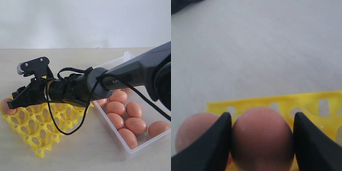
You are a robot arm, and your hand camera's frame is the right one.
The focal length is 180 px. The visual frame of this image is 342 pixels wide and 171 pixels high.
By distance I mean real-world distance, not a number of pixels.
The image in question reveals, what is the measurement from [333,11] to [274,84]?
17.6 cm

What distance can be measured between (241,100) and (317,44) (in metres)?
0.14

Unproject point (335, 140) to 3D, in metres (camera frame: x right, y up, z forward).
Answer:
(0.074, -0.051, 0.165)

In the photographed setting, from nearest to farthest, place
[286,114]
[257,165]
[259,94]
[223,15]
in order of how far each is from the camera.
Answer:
[257,165] → [286,114] → [259,94] → [223,15]

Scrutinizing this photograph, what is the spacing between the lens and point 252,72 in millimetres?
252

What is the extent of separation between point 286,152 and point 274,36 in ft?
0.74

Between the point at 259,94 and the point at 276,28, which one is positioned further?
the point at 276,28

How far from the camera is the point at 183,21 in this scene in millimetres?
437

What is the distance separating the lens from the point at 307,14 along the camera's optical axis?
30.6cm

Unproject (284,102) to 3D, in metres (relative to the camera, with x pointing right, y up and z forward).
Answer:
(0.033, -0.020, 0.204)

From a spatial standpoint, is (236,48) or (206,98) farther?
(236,48)

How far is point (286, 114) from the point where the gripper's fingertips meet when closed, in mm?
77

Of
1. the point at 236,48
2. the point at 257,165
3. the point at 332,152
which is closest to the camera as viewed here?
the point at 332,152

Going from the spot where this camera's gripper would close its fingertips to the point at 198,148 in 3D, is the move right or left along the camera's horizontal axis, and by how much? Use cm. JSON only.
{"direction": "left", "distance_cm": 3.0}

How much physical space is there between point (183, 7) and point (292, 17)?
1.104 feet

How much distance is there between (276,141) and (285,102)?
10.9cm

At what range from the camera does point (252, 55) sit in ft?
0.91

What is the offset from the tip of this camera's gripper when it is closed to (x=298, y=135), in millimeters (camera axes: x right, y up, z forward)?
(21, -4, -13)

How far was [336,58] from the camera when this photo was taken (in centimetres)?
22.3

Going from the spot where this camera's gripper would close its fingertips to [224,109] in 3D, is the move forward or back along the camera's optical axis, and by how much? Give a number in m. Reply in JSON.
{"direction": "forward", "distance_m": 0.102}

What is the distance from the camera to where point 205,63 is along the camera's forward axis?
30.0cm

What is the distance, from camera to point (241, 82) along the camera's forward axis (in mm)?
245

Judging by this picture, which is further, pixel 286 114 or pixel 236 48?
pixel 236 48

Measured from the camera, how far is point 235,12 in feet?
1.29

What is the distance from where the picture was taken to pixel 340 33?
25.2 cm

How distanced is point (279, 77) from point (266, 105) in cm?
4.5

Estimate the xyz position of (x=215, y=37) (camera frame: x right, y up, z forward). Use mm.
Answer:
(-79, 93, 344)
